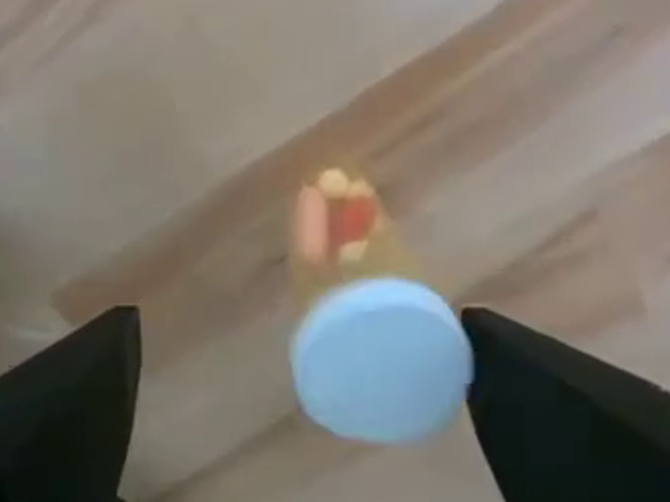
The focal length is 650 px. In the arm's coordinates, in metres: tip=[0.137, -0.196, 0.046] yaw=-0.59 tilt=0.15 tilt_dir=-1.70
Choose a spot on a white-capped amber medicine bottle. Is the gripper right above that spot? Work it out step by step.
White-capped amber medicine bottle: at (382, 356)
Where the gripper would land: (302, 334)
Offset right in the image ≈ 0.009 m
Offset up in the image ≈ 0.006 m (measured in the arm's xy plane; from this camera angle, the point appears below the landing spot)
Image right, in the arm's axes = (cos(yaw), sin(yaw)) = (cos(-0.59), sin(-0.59)) = (0.831, -0.556)
Image up, in the arm's axes = (-sin(yaw), cos(yaw)) = (0.556, 0.831)
Move = offset right · image right + offset up · image up = 0.009 · (0.831, -0.556) + 0.006 · (0.556, 0.831) = (0.011, 0.000) m
New position = tip + move = (0.137, -0.196) + (0.011, 0.000) = (0.148, -0.196) m
Length of the move = √(0.011² + 0.000²) = 0.011 m
Lined up (within 0.02 m)? 0.011 < 0.02, so yes
